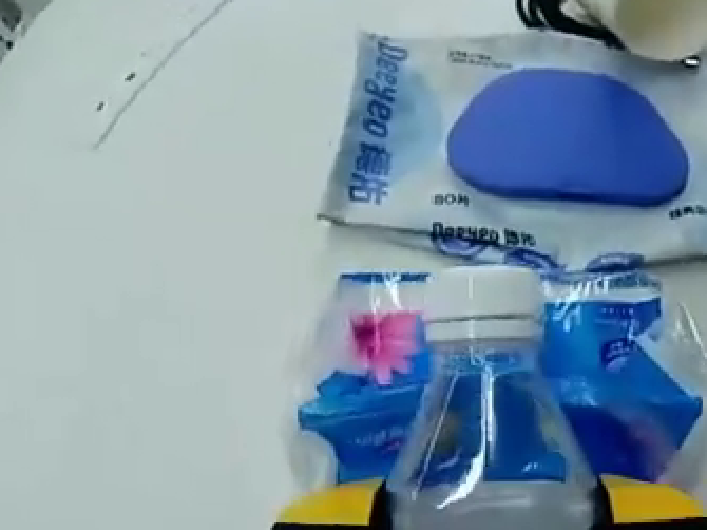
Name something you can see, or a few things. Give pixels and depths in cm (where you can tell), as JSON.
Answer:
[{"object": "tissue pack", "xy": [359, 387]}, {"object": "blue-and-white packet", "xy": [560, 155], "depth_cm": 17.4}, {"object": "counter", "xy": [117, 303], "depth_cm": 23.2}]

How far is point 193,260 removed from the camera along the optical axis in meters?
0.22

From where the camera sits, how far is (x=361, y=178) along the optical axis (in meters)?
0.19

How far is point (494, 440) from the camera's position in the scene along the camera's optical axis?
92 mm

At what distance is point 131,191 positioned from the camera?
260 mm

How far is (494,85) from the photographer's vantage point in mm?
193

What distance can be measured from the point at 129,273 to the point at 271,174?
100 mm

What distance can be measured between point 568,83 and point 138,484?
0.955ft

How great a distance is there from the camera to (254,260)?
8.35 inches

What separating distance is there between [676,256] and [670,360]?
0.05m

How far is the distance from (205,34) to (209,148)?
0.13m

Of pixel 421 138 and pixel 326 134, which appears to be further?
pixel 326 134

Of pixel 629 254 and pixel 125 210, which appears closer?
pixel 629 254

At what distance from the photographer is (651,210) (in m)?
0.16

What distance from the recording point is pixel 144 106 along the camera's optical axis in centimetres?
29.2

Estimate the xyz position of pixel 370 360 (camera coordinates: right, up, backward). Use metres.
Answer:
(0.006, -0.036, -0.166)

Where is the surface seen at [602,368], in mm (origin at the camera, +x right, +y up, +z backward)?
(84, -36, -132)

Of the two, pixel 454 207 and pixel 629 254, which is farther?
pixel 454 207
